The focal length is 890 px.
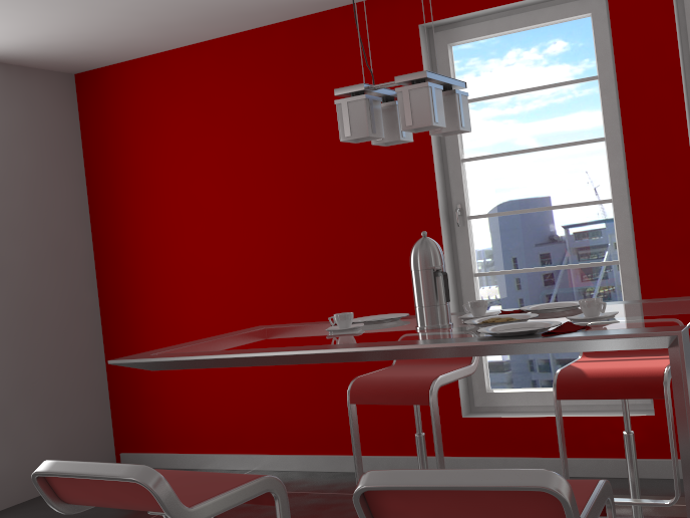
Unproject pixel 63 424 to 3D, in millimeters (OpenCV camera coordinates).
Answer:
(-1736, 1018, 5624)

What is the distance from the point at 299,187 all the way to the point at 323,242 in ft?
1.16

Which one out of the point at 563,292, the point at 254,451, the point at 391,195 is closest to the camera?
the point at 563,292

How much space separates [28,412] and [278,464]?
1517 millimetres

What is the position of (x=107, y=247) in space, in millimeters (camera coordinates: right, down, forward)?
(-1545, -77, 5890)

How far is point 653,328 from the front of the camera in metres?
2.02

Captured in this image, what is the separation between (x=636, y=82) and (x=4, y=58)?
3624 mm

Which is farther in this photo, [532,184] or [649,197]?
[532,184]

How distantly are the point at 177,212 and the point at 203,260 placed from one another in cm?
35

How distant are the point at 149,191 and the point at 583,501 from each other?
4.45 metres

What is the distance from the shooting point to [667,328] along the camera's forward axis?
6.54ft

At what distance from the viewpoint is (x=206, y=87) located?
17.8 ft

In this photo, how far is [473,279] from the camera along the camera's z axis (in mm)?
4754

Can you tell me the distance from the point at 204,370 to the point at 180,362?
2.95 metres

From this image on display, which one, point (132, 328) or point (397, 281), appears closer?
point (397, 281)

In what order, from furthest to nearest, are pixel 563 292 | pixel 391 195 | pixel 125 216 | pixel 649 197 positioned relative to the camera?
pixel 125 216, pixel 391 195, pixel 563 292, pixel 649 197

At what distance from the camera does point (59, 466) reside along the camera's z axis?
204 centimetres

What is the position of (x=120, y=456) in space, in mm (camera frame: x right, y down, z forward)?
(-1458, 1283, 5919)

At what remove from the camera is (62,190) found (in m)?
5.77

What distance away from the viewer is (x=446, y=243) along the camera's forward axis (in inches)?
187

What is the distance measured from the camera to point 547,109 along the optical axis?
14.8ft

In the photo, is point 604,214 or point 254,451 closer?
point 604,214

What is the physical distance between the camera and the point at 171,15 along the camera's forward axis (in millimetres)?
4779
